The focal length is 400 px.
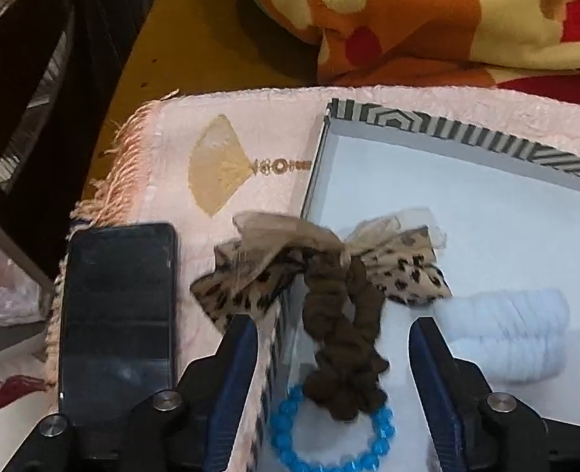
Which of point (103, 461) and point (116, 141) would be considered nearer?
point (103, 461)

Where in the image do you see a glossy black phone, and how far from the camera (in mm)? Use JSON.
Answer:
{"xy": [117, 321], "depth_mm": 210}

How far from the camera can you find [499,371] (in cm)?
17.1

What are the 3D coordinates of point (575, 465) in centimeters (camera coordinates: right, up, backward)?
(5.8, -4.8, -5.6)

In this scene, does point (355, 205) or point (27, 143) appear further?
point (27, 143)

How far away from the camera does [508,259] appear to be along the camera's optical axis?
0.226 m

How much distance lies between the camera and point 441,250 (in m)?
0.230

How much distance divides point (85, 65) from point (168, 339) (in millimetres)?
425

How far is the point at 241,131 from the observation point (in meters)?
0.261

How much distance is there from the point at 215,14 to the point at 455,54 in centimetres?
24.9

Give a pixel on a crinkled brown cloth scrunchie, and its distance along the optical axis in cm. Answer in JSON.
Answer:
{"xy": [346, 347], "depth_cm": 17.5}

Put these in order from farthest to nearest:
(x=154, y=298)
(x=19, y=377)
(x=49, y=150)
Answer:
(x=19, y=377)
(x=49, y=150)
(x=154, y=298)

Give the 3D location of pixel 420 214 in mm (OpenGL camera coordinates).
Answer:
(82, 14, -240)

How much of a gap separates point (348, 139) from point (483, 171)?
0.099m

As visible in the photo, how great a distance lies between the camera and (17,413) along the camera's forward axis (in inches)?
26.28

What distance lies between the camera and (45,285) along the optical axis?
15.14 inches

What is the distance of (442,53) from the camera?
0.849ft

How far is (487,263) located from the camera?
0.226 m

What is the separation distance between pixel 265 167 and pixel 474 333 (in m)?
0.166
